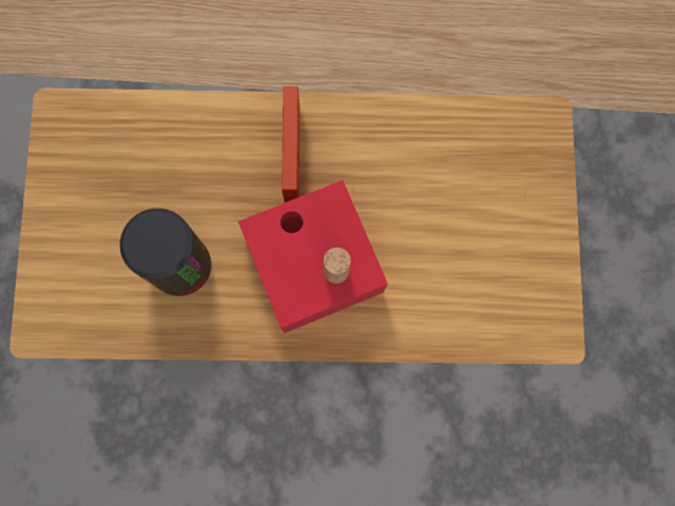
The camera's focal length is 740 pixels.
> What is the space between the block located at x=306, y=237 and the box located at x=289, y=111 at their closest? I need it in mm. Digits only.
9
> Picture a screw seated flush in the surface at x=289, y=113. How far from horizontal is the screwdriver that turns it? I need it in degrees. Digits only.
89
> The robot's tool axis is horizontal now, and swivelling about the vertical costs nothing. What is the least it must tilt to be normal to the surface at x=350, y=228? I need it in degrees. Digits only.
90
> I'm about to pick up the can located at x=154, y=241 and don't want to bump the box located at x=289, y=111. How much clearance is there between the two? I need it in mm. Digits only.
96
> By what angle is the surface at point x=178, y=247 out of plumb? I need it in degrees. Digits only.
90
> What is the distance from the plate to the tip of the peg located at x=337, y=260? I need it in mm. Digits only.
57
